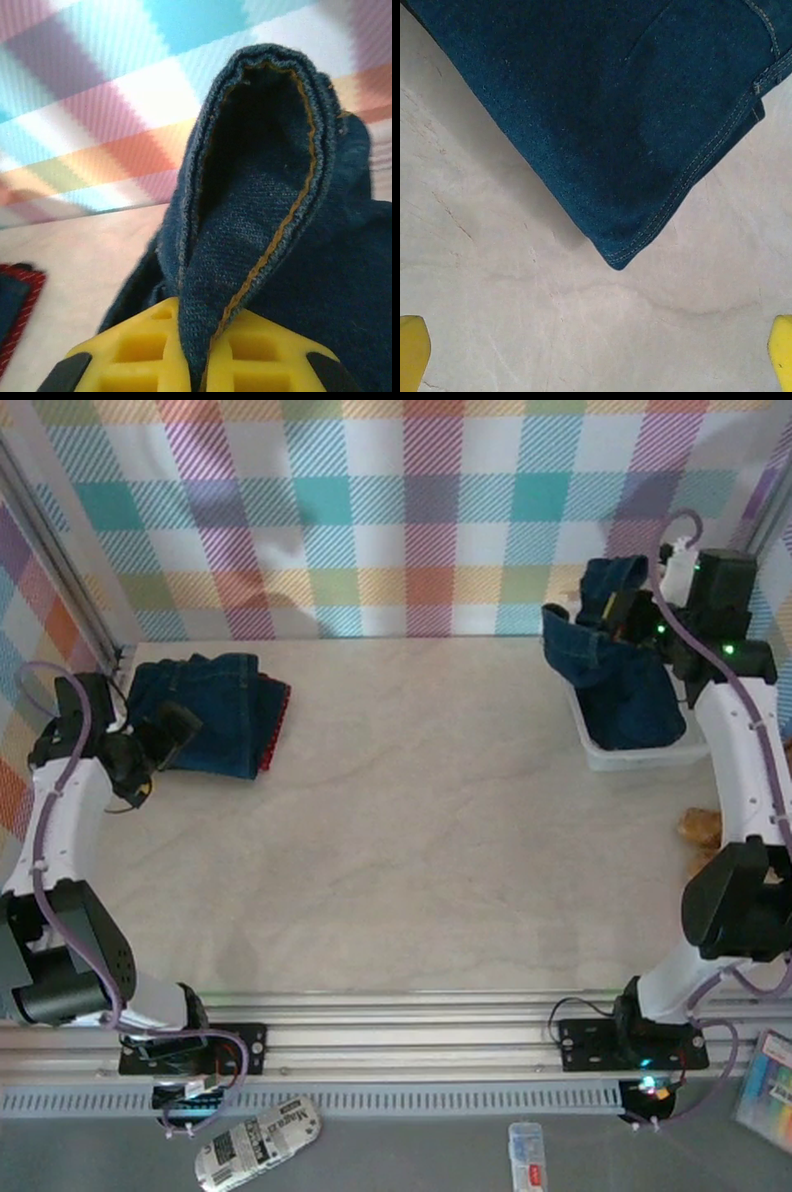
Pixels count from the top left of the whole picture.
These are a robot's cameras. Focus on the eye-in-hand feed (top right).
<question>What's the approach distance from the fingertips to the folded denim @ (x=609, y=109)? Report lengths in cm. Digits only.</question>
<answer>13.4</answer>
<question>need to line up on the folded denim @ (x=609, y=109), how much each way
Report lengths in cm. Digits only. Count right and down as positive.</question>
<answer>[0.8, -3.6]</answer>
